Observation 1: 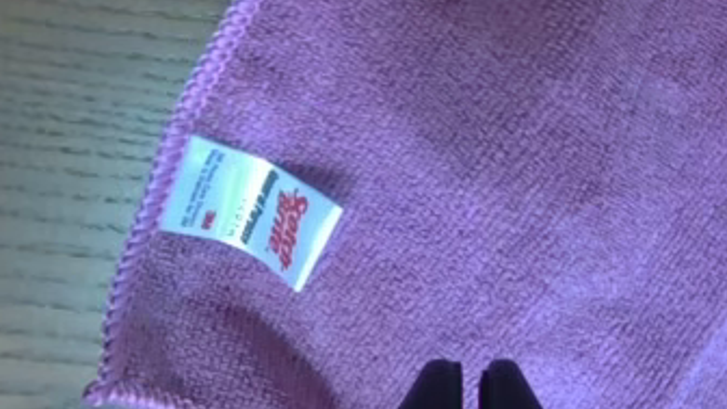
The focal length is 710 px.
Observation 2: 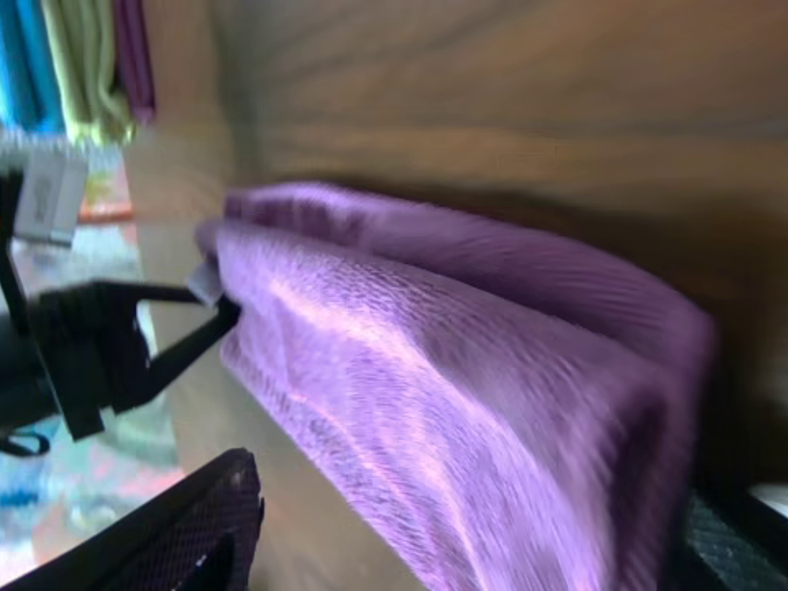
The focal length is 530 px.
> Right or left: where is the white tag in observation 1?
left
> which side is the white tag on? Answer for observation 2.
left
